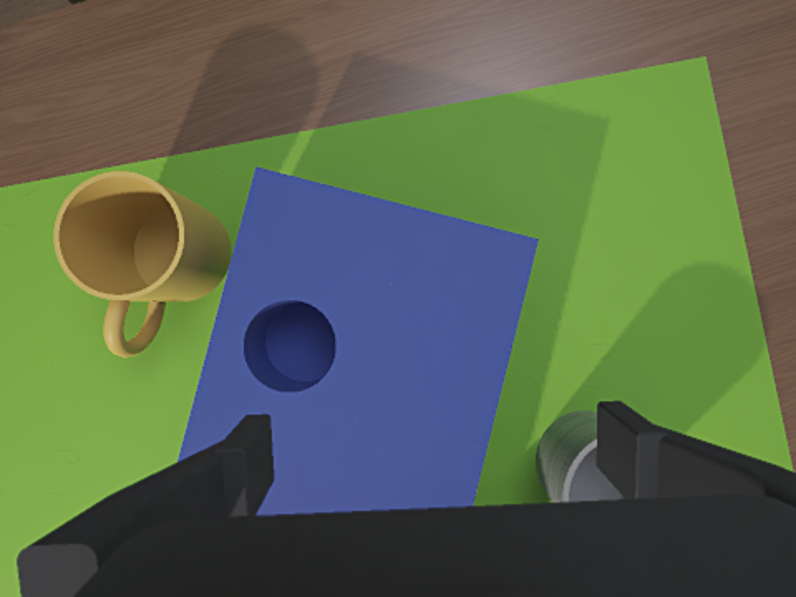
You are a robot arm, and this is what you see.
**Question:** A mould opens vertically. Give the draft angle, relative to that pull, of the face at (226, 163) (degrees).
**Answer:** 90

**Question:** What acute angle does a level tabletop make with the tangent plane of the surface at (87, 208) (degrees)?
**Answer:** 90

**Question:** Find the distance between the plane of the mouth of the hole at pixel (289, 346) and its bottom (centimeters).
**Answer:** 4.6

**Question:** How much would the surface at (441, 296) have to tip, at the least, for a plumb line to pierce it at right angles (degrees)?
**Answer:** 0

